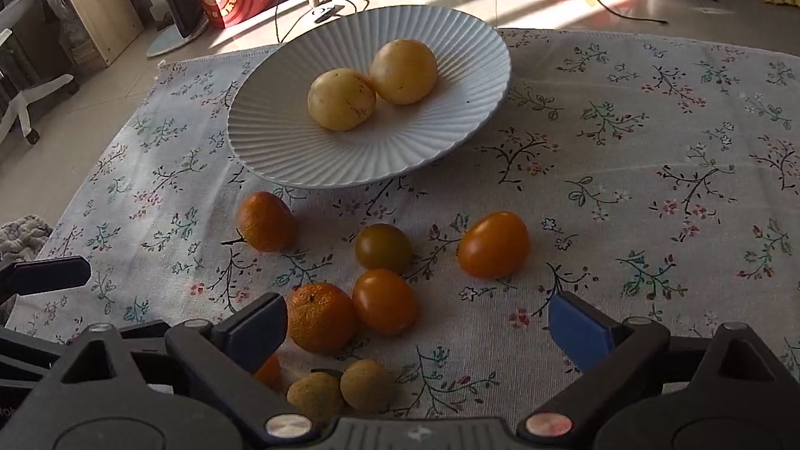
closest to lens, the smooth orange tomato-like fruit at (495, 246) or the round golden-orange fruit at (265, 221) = smooth orange tomato-like fruit
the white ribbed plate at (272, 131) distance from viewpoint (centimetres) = 30.5
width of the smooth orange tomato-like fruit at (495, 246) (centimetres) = 3.7
